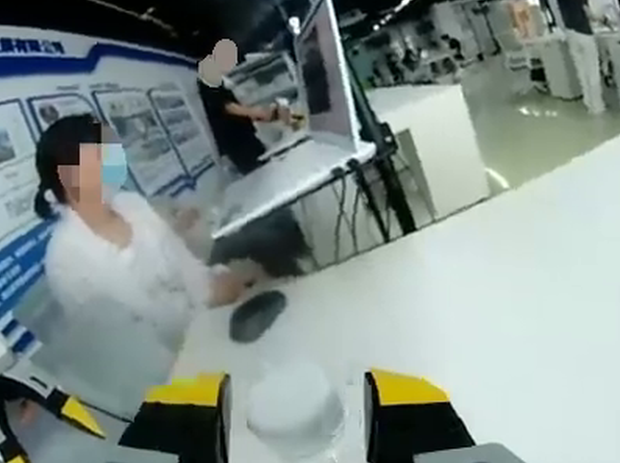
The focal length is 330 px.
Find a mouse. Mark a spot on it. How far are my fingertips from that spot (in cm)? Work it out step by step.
Where the fingertips would meet: pixel (319, 359), depth ≈ 12.8 cm
Mouse: pixel (256, 314), depth ≈ 45.6 cm
Ahead = object depth − fingertip depth = 45.6 − 12.8 = 32.8 cm
Right of the fingertips ≈ -6.1 cm
Down from the fingertips ≈ 7.2 cm
Distance = √(ahead² + right² + down²) = √(32.8² + (-6.1)² + 7.2²) = 34.1 cm
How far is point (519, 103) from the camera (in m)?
3.233
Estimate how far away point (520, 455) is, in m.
0.148
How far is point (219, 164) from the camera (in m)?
4.447
